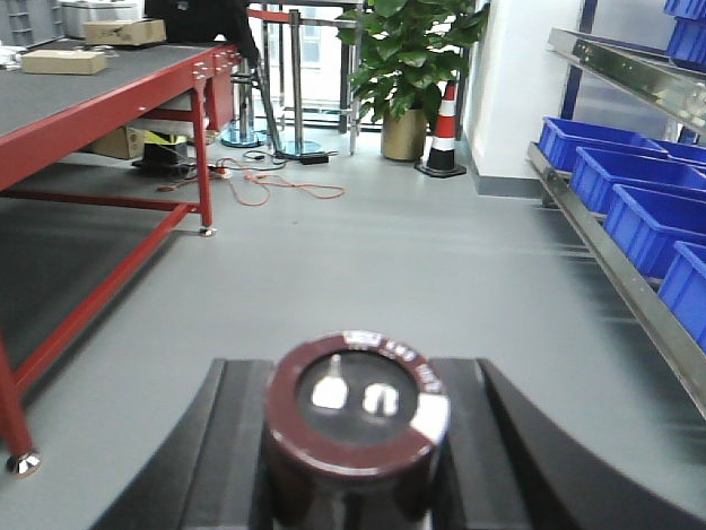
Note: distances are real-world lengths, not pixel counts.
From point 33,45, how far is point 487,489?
2.576 m

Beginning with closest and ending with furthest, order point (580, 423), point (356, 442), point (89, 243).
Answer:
1. point (356, 442)
2. point (580, 423)
3. point (89, 243)

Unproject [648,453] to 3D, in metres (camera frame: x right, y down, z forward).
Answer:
(0.757, 0.483, 1.470)

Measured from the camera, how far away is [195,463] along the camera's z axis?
0.087 m

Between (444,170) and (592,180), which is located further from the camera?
(444,170)

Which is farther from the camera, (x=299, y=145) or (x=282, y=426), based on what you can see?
(x=299, y=145)

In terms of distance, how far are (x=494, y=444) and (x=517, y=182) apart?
283.4 cm

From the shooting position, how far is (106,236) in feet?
8.017

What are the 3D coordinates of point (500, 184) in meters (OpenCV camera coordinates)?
(0.738, -0.401, 2.797)

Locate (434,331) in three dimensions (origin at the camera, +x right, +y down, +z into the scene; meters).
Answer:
(0.276, 0.226, 1.910)

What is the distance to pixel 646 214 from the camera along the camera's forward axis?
62.45 inches

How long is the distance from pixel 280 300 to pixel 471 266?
2.592 ft

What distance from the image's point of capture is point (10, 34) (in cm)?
206.8

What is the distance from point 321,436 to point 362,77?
3173mm

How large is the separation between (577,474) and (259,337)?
1.831 metres

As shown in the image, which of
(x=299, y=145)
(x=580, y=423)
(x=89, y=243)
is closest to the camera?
(x=580, y=423)

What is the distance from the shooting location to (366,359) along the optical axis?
97 millimetres

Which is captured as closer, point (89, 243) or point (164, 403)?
point (164, 403)

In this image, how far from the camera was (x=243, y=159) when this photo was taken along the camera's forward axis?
3258mm

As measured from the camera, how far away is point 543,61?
8.354 ft

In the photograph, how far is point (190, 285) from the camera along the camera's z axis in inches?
83.91

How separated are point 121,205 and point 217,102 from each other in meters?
0.620

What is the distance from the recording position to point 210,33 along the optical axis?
2.453 m
